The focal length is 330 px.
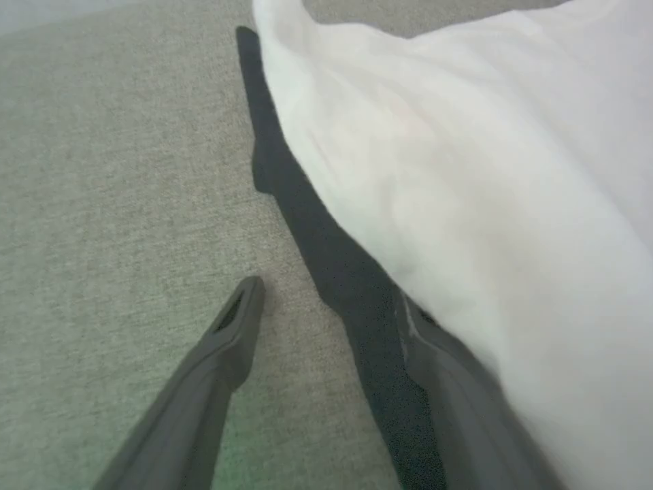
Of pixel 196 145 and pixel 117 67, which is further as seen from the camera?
pixel 117 67

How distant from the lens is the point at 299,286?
100 mm

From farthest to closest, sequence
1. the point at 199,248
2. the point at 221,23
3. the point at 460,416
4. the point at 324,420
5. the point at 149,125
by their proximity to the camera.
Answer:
the point at 221,23 > the point at 149,125 > the point at 199,248 > the point at 324,420 > the point at 460,416

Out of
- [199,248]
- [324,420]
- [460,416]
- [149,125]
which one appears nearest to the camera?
[460,416]

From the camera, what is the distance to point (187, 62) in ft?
0.482

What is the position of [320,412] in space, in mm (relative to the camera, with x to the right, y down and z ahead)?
(-2, 42, 86)

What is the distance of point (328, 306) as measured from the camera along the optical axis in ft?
0.320

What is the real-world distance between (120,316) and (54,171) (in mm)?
69

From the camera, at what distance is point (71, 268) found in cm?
10.8

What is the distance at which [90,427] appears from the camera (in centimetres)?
9.0

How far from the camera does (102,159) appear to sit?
4.97 inches

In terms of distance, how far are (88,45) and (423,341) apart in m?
0.200

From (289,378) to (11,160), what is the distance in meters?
0.140

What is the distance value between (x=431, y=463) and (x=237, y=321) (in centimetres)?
5.8

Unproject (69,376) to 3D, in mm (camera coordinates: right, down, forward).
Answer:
(-72, 37, 95)

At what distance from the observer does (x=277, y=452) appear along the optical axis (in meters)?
0.083

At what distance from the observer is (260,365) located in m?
0.092

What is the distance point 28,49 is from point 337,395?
0.719ft

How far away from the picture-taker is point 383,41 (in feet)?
0.412

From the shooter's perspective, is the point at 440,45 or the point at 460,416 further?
the point at 440,45

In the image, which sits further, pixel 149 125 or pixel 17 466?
pixel 149 125

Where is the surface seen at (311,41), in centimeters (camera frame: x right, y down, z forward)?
(-0.6, -7.3, 11.8)
